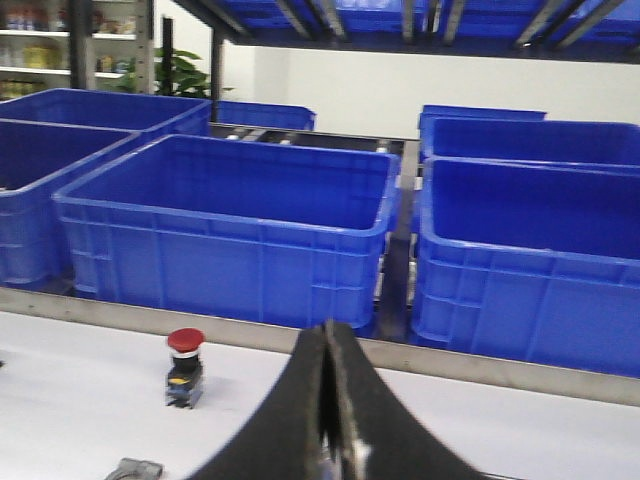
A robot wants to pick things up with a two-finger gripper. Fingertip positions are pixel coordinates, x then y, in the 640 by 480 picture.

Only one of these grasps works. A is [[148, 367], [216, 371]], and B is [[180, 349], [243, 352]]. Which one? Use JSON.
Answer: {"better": "A", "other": "slips"}

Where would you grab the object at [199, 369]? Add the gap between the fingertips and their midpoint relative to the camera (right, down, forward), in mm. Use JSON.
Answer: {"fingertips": [[156, 366], [214, 360]], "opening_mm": 59, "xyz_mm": [-138, 142, 521]}

